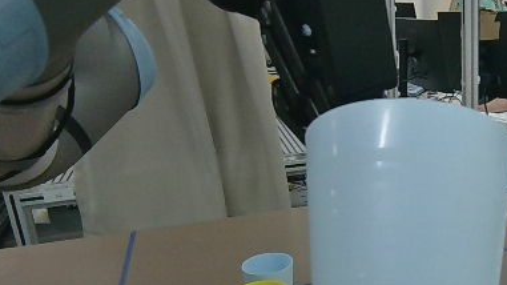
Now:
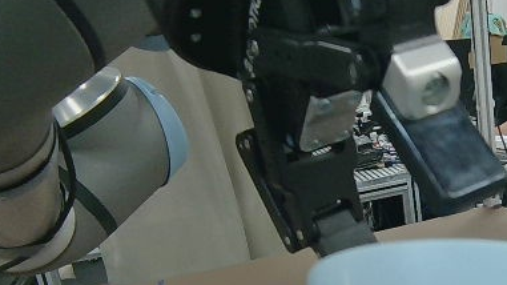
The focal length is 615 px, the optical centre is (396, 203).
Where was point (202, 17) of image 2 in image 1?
moved
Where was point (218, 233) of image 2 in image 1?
[196, 189]
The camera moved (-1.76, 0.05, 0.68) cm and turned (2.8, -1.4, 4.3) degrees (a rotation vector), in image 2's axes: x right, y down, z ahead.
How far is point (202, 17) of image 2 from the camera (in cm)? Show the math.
Match in image 1: it moved, so can't triangulate
Depth ≈ 27.3 cm
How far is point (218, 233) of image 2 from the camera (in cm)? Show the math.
Match in image 1: (196, 189)
Lens distortion: small
With the camera's turn undone = (196, 189) rotated by (-2.8, 1.4, -4.3) degrees = (213, 233)
Parallax in x = 213 − 218 = -5 px, too small to triangulate
Depth ≈ 181.6 cm
